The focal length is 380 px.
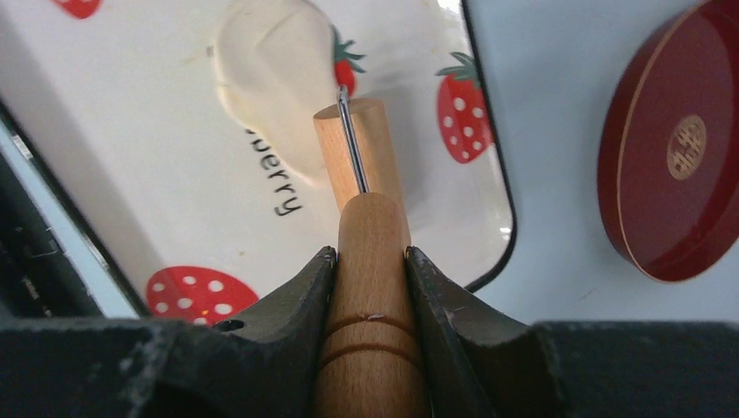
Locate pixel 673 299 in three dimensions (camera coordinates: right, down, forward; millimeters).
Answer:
(381, 112, 470)

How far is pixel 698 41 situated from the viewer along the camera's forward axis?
373 millimetres

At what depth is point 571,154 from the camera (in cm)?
34.1

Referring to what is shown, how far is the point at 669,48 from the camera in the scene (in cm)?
35.7

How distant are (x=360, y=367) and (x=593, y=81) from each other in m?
0.352

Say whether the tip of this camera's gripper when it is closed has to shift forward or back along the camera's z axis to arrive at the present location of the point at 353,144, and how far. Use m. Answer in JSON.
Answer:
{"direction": "forward", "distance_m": 0.035}

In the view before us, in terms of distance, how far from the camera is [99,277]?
207 millimetres

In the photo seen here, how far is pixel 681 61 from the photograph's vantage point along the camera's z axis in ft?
1.214

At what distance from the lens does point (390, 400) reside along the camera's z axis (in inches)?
3.36

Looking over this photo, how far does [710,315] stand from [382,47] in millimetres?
601

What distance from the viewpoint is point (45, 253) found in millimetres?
200

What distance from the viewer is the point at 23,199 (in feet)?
0.625

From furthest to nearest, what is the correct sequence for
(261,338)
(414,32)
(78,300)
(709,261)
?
(709,261) > (414,32) > (78,300) > (261,338)

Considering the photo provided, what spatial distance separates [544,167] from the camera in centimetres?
33.0

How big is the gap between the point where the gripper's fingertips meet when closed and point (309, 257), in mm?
115

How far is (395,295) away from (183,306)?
0.557 feet

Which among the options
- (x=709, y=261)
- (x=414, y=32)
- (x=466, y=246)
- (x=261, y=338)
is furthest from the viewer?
(x=709, y=261)

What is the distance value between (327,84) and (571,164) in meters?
0.240

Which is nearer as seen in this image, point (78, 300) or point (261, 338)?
point (261, 338)

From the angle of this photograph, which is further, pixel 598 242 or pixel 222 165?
pixel 598 242

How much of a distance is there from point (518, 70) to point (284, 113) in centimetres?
19.2

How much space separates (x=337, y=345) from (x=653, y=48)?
15.25 inches

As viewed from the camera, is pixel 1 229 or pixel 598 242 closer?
pixel 1 229

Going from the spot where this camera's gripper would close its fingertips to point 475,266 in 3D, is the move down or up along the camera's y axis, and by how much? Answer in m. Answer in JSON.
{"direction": "down", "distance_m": 0.029}

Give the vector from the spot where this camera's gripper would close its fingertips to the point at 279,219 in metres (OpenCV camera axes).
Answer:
(-0.059, -0.012, 0.091)

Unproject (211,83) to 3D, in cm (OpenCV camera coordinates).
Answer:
(-9.0, -7.1, 20.9)

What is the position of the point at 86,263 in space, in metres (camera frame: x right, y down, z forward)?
(-0.156, 0.029, 0.203)
